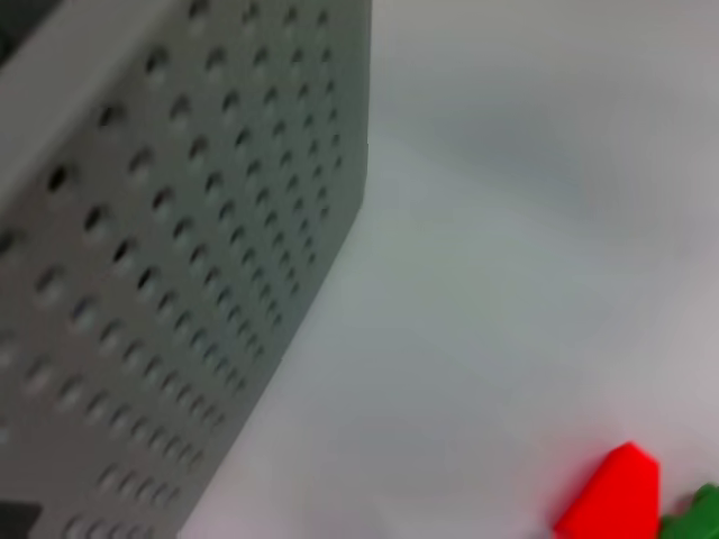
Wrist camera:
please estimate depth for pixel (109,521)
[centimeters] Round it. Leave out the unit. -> 14
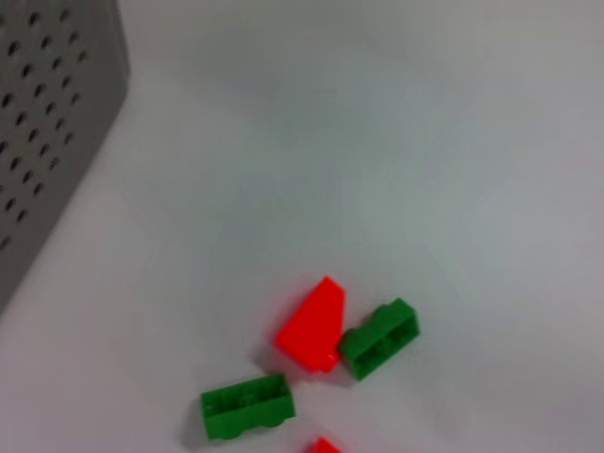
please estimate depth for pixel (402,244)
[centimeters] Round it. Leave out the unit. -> 24
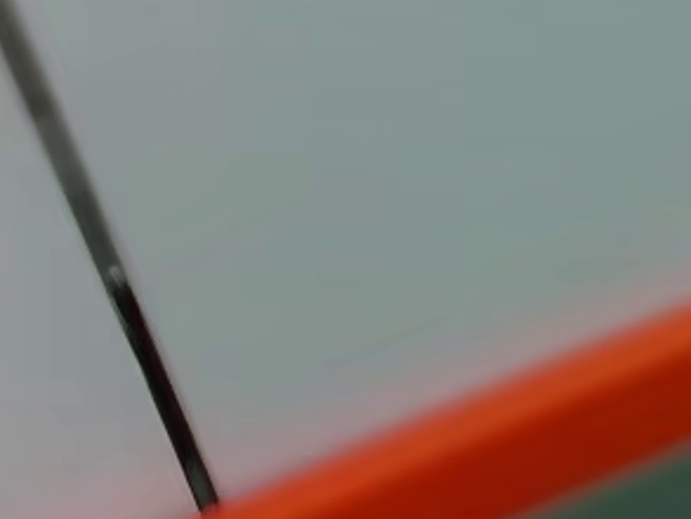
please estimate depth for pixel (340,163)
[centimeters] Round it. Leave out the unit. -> 21
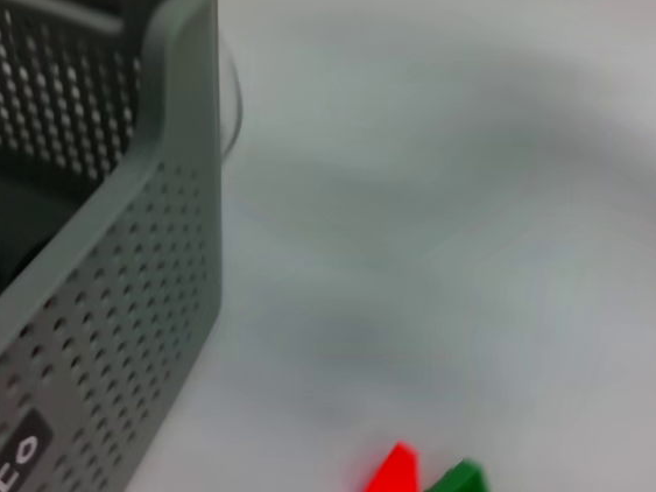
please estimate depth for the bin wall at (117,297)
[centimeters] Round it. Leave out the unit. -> 23
